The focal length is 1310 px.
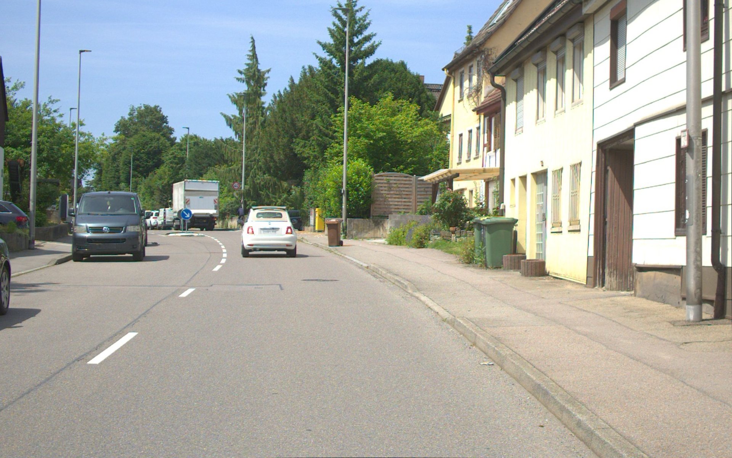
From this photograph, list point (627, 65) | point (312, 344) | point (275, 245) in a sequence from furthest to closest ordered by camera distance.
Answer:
point (275, 245), point (627, 65), point (312, 344)

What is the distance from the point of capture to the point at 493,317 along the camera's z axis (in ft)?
53.8

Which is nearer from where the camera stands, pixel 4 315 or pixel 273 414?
pixel 273 414

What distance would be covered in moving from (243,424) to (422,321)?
26.6ft

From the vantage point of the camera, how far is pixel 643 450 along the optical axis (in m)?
7.66

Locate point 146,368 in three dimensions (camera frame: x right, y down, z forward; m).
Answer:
(-2.00, 1.32, 12.05)

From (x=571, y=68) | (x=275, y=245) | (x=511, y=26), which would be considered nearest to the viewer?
(x=571, y=68)

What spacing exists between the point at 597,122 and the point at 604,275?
2789 mm

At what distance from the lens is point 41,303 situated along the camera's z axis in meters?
19.1

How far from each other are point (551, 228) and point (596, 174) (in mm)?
4672

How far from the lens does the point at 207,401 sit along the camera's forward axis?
10.1 m

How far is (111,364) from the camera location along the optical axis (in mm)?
12393

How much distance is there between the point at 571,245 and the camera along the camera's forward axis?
24.1 m

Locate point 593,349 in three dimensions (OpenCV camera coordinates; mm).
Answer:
(2231, 1206, 12667)

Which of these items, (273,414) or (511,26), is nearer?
(273,414)

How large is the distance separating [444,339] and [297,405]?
5199mm

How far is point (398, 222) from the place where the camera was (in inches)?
2249

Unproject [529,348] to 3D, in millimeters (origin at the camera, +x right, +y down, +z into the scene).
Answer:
(1626, 1207, 12806)

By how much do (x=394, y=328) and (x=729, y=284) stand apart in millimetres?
4047

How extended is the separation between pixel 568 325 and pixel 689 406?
5.88 metres

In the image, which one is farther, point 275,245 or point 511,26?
point 511,26

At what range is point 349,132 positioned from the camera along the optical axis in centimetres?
6336

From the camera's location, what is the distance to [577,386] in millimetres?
10134
